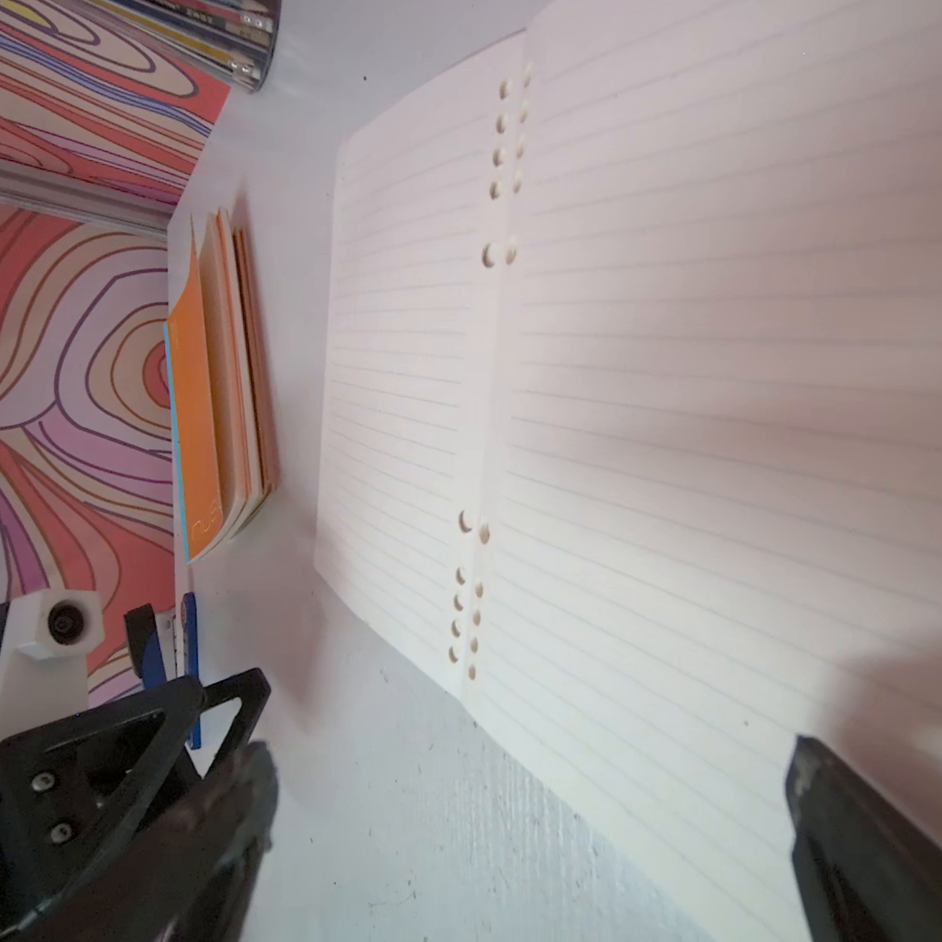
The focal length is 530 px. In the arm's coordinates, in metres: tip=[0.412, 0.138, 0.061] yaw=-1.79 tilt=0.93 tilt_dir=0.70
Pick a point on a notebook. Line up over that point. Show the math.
Notebook: at (782, 286)
Spot straight below the gripper: (685, 704)
Offset right in the picture ≈ 0.027 m
Offset up in the picture ≈ 0.087 m
Picture right, in the arm's axes = (cos(yaw), sin(yaw)) = (cos(-1.79), sin(-1.79)) = (-0.217, -0.976)
Picture up, in the arm's axes = (-sin(yaw), cos(yaw)) = (0.976, -0.217)
Move = offset right × picture right + offset up × picture up = 0.027 × (-0.217, -0.976) + 0.087 × (0.976, -0.217) = (0.079, -0.045) m
Target = tip + move = (0.412, 0.138) + (0.079, -0.045) = (0.491, 0.093) m
Distance to move = √(0.079² + (-0.045)²) = 0.091 m
Lined up already (within 0.02 m)? 0.091 ≥ 0.02, so no
